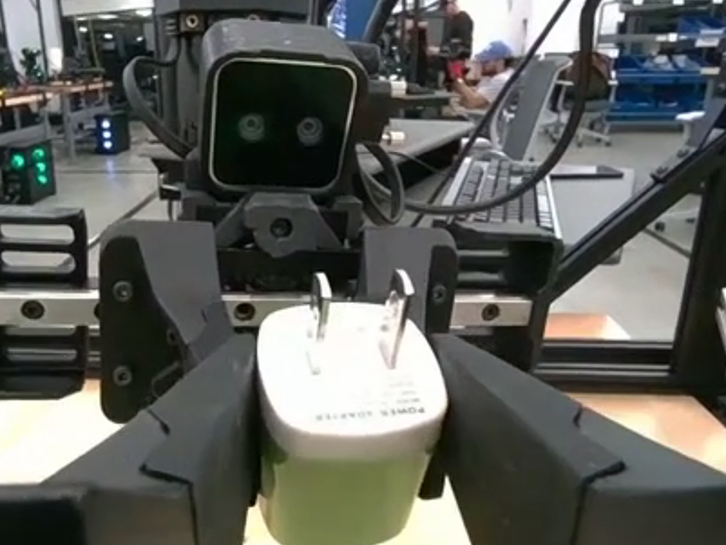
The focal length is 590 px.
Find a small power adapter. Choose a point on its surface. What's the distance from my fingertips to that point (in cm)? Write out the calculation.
Where the fingertips would meet: at (339, 354), depth ≈ 11.0 cm
Small power adapter: at (355, 401), depth ≈ 8.6 cm
Ahead = object depth - fingertip depth = 8.6 - 11.0 = -2.4 cm
Right of the fingertips ≈ 0.0 cm
Down from the fingertips ≈ 0.3 cm
Distance = √(ahead² + right² + down²) = √((-2.4)² + 0.0² + 0.3²) = 2.4 cm
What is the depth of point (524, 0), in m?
4.847
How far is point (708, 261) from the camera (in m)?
0.488
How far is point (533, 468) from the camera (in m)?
0.068
